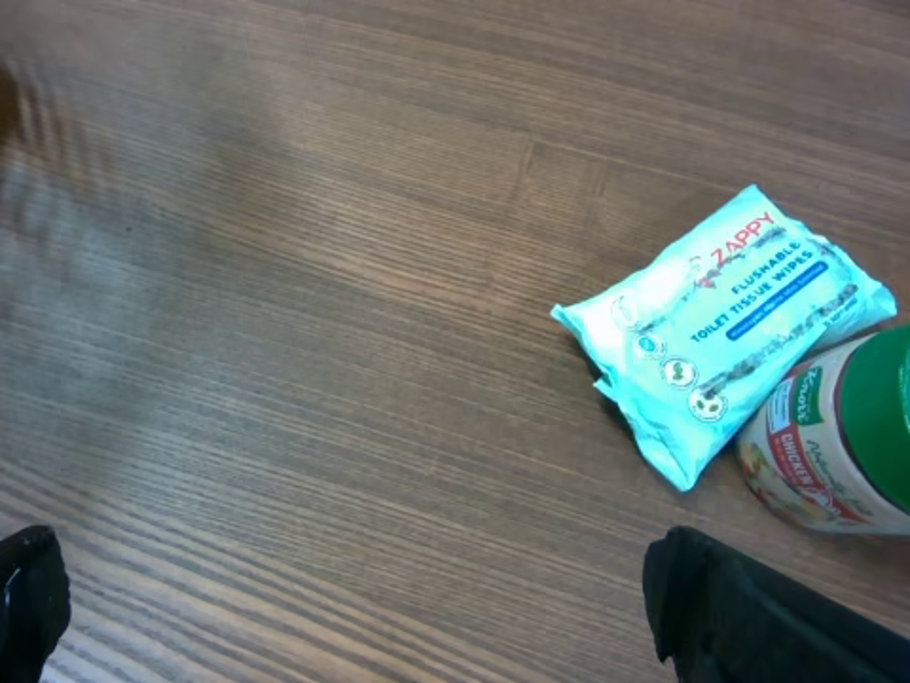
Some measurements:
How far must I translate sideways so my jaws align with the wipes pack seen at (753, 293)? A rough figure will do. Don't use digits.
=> right fifteen centimetres
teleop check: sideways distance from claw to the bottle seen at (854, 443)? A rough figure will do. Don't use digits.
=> right fifteen centimetres
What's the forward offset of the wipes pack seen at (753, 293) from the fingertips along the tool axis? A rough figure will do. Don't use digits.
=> sixteen centimetres
